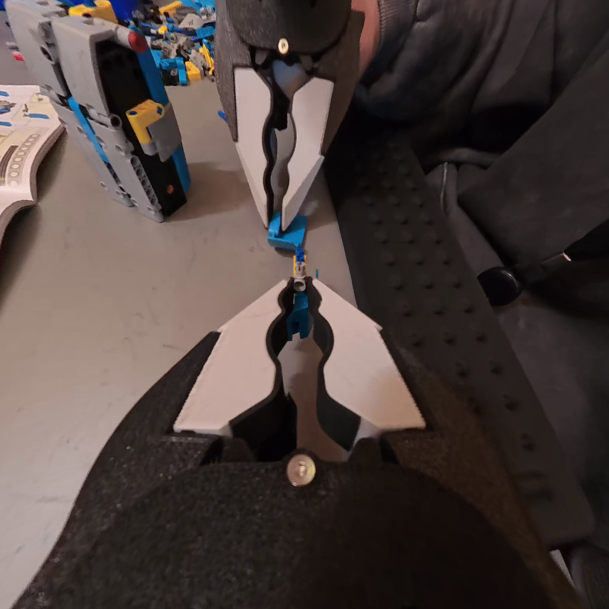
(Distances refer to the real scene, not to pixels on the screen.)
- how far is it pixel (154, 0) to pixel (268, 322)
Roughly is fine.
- 0.68 metres
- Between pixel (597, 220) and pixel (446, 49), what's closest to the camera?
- Pixel (597, 220)
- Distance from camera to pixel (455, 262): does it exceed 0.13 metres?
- Yes
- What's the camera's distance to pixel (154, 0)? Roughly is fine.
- 0.44 metres
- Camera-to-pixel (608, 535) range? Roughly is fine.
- 0.14 metres
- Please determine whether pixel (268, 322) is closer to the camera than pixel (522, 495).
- Yes
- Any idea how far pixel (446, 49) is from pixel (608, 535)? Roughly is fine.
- 0.36 metres
